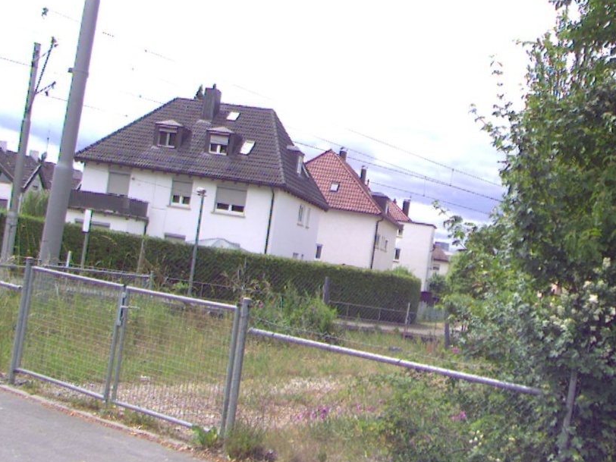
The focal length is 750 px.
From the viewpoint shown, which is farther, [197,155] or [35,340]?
[197,155]

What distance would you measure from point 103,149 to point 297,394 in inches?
1484

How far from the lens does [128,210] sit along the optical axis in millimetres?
41153

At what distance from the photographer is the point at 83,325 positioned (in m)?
10.3

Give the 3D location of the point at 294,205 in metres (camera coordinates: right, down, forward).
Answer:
(-0.66, -1.35, 44.25)

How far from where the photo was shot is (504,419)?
222 inches

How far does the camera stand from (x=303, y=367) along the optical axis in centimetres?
1120

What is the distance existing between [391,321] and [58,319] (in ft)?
84.2

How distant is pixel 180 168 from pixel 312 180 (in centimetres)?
992

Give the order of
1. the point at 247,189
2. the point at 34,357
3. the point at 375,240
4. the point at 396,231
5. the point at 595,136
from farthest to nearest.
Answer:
the point at 396,231
the point at 375,240
the point at 247,189
the point at 34,357
the point at 595,136

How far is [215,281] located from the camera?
102ft

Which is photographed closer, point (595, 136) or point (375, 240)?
point (595, 136)

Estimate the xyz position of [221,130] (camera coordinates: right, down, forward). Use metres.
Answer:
(-4.70, -5.38, 43.57)

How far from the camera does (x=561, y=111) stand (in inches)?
188

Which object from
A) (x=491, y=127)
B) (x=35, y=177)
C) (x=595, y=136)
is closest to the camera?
(x=491, y=127)

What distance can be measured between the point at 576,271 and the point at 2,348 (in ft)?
21.0

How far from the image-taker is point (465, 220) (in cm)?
510

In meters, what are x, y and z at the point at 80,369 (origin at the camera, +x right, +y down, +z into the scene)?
(-2.31, 1.40, 8.08)

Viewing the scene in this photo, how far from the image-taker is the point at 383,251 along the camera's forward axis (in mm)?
60137

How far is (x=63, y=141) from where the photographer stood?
557 inches

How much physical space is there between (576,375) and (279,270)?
27978 millimetres

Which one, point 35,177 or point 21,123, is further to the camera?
point 35,177

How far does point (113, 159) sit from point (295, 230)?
10.7 meters
